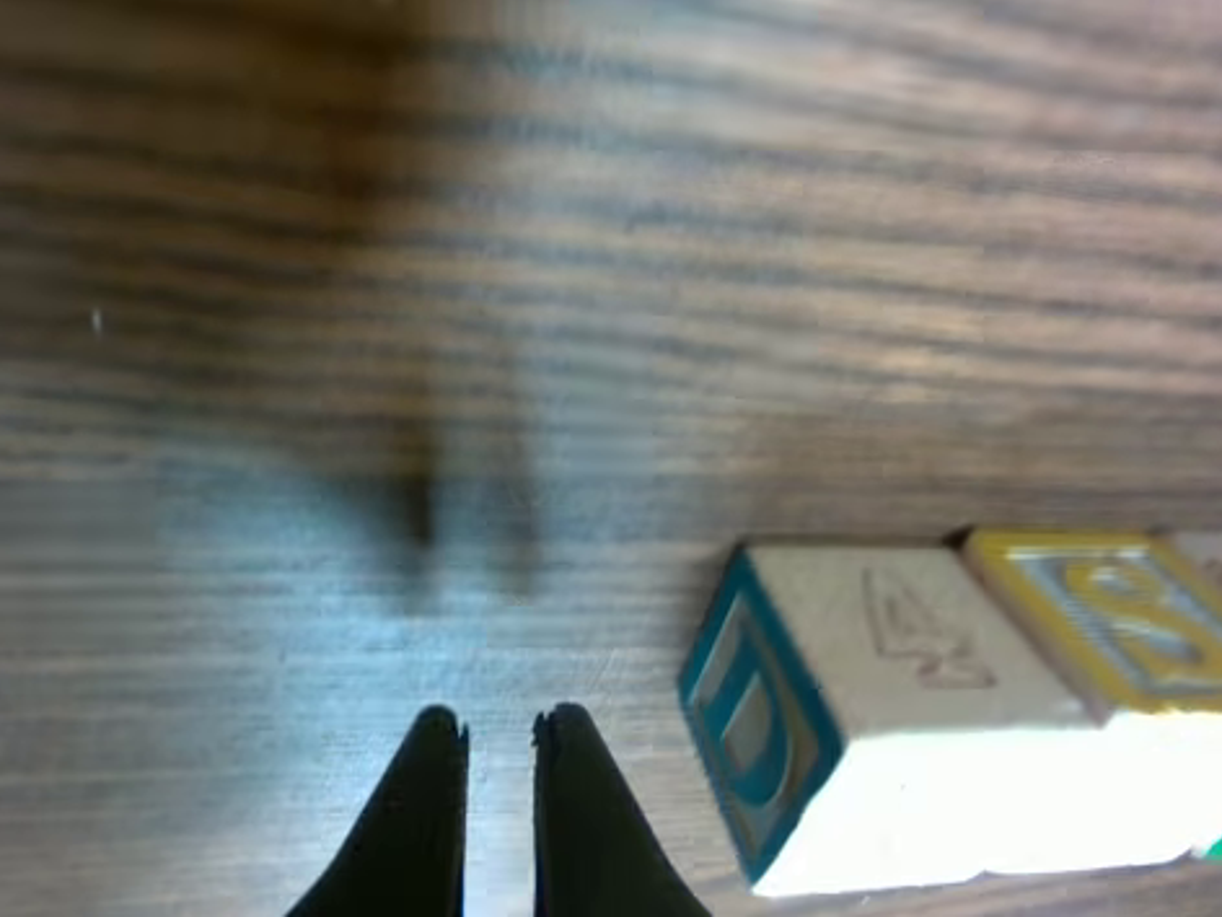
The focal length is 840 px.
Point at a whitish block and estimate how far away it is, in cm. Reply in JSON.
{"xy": [886, 721], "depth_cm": 8.4}
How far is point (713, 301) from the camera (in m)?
0.084
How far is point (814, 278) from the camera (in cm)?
8.3
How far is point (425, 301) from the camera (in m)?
0.079
